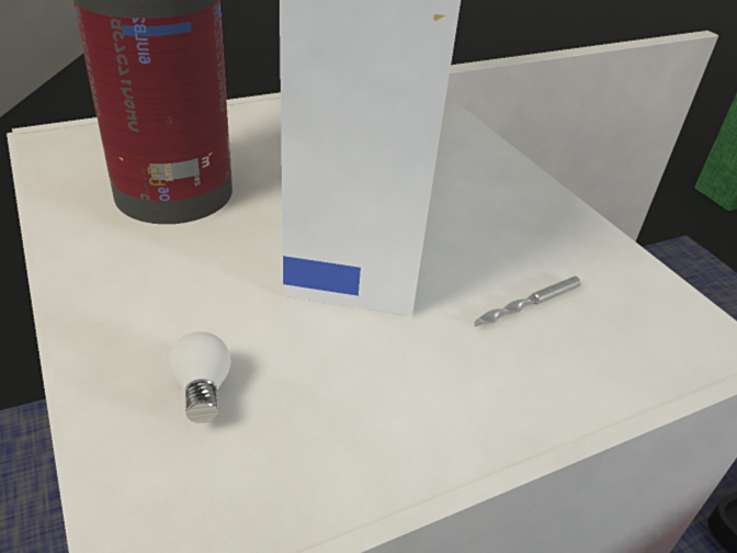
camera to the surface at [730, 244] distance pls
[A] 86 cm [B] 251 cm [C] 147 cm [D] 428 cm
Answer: [B]
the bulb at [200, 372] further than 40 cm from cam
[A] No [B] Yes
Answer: [A]
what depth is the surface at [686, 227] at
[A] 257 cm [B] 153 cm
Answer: [A]
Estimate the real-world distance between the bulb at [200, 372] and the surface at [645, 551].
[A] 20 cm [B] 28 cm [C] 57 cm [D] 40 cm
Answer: [B]
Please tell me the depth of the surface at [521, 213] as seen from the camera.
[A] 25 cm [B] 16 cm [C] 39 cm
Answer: [C]
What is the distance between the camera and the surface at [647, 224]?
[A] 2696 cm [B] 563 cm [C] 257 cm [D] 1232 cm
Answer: [C]
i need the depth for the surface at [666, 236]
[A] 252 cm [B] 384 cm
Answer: [A]
